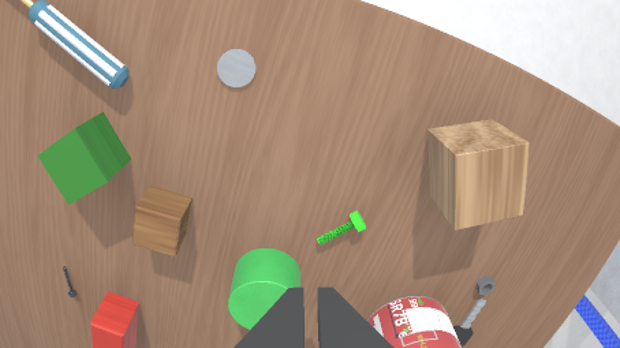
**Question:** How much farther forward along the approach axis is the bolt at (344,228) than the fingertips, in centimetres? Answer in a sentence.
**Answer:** Moving straight along its axis, the tool tip reaches the level of the bolt at (344,228) after 6.0 cm.

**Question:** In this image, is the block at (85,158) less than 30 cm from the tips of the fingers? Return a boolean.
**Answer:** True

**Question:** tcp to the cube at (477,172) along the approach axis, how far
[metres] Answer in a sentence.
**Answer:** Depth-wise, along the approach, the cube at (477,172) lies in front of the fingers by 0.026 m.

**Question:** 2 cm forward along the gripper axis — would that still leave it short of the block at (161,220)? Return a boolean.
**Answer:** True

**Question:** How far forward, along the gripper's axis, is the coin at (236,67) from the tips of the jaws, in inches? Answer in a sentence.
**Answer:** The axial distance from the jaws to the coin at (236,67) is 2.5 in.

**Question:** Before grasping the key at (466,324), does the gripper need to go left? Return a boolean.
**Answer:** False

